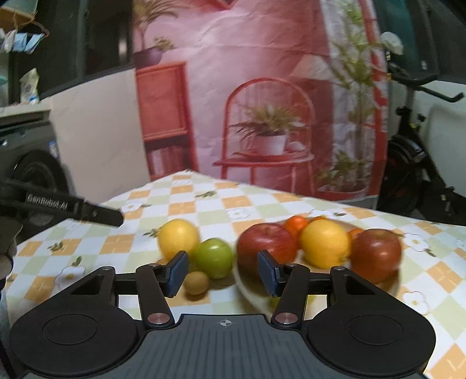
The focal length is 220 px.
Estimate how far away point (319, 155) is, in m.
0.933
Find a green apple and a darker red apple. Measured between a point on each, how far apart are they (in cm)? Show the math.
Green apple: pixel (214, 255), depth ≈ 23.0 cm
Darker red apple: pixel (272, 237), depth ≈ 21.2 cm
Offset across the image ≈ 6.3 cm
Depth offset = 23.0 - 21.2 = 1.8 cm
Total distance = √(offset across the image² + depth offset²) = √(6.3² + 1.8²) = 6.6 cm
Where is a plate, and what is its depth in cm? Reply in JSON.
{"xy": [251, 288], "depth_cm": 21.0}
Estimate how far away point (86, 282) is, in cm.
7.0
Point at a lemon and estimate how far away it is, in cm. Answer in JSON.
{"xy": [324, 240], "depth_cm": 21.1}
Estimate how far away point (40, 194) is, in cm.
11.8
